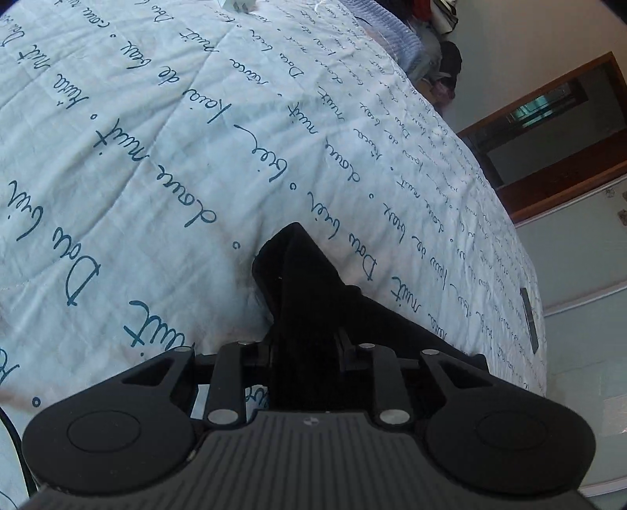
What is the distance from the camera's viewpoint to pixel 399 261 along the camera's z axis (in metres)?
0.256

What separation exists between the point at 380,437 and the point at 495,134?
468.7 cm

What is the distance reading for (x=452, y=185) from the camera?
1.404ft

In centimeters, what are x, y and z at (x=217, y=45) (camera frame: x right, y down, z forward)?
(-8.4, -19.8, 20.2)

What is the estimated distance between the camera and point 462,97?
6.514ft

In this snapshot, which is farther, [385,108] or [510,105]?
[510,105]

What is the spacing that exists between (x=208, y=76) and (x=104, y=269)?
16.6cm

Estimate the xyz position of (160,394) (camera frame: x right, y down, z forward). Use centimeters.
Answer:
(-3.9, 3.4, 6.3)

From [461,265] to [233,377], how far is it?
0.351 meters

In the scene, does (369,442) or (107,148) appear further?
(107,148)

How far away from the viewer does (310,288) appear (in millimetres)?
163

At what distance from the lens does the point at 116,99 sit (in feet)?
0.438

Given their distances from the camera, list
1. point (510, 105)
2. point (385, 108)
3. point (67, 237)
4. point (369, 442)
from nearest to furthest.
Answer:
point (369, 442) < point (67, 237) < point (385, 108) < point (510, 105)

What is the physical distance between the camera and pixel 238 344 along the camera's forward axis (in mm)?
98

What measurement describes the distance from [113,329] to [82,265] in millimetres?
34

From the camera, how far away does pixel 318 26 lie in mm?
356

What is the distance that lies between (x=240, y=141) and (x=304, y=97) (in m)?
0.104

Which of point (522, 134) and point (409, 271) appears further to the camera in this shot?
point (522, 134)

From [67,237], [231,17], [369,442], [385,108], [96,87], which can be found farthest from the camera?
[385,108]

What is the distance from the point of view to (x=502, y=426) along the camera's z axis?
5.0cm

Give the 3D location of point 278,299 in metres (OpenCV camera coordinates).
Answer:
(-0.017, 0.020, 0.154)

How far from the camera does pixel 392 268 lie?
24.7 cm

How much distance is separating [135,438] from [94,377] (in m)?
0.075
